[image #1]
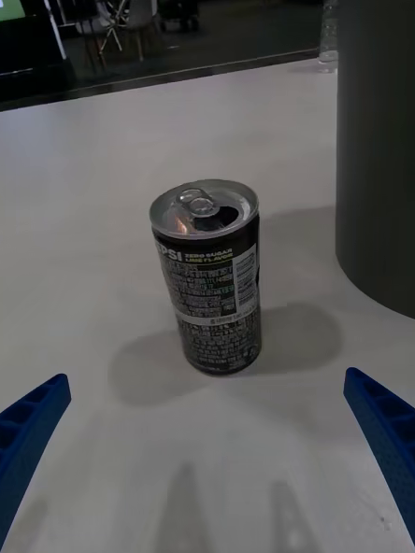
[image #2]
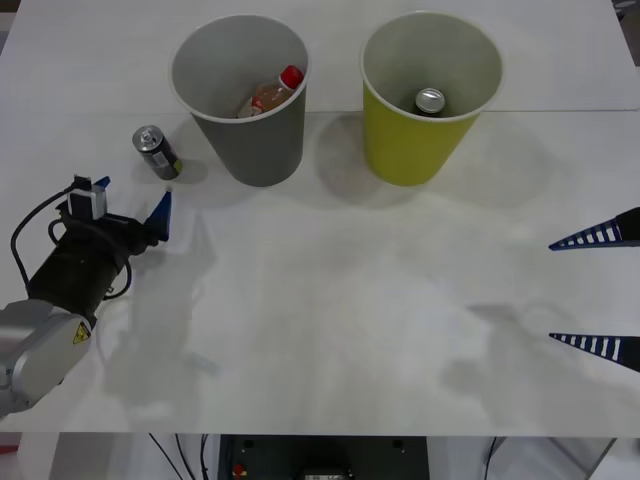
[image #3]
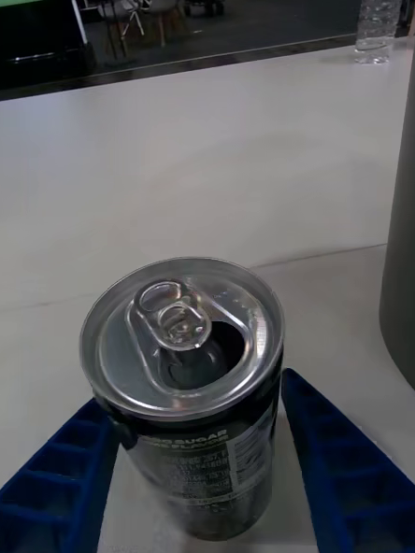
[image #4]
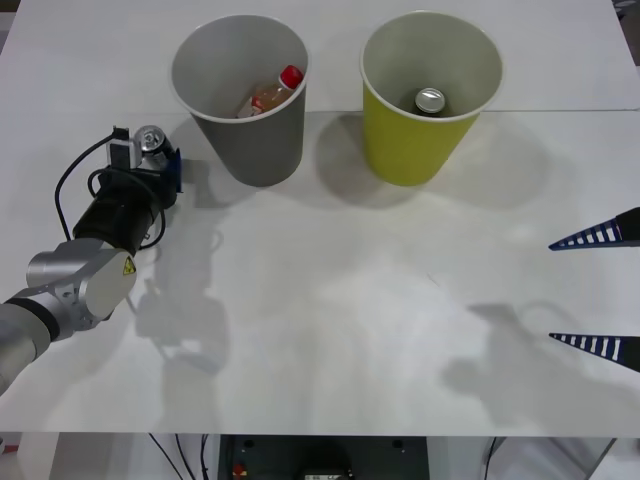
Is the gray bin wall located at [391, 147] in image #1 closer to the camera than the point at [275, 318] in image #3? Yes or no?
no

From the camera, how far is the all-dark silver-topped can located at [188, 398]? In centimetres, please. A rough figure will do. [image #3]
8

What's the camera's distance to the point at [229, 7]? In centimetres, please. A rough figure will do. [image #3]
452

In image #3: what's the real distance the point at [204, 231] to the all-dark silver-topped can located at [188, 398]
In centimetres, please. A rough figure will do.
23

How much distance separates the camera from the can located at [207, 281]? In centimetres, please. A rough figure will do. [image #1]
17

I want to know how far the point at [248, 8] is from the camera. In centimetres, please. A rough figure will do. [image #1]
483

